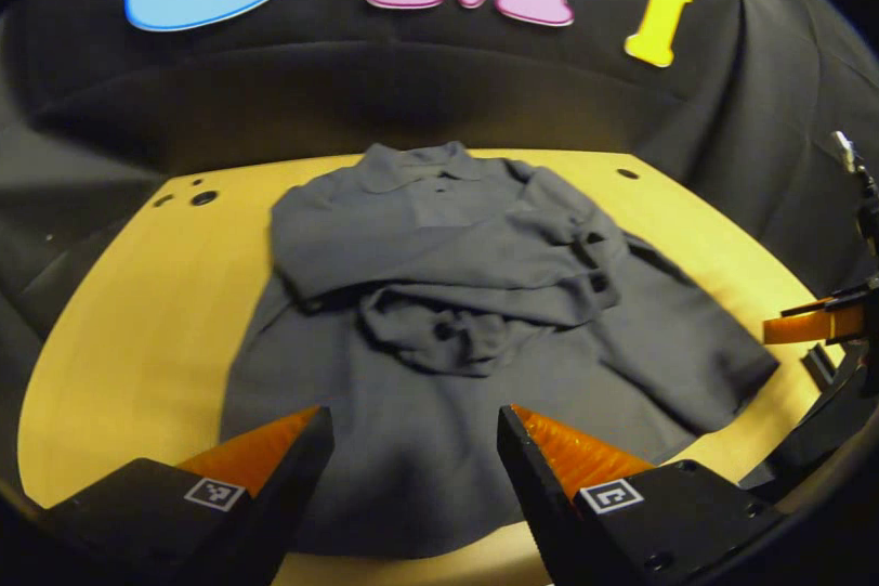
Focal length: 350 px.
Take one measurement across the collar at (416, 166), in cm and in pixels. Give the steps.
Physical span ≈ 20.0 cm
Endpoints: (357, 169), (478, 164)
Span in pixels = √((478 - 357)² + (169 - 164)²) = 121 px
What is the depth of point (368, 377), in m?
0.243
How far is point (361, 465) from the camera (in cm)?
18.4
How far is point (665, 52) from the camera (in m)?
0.465
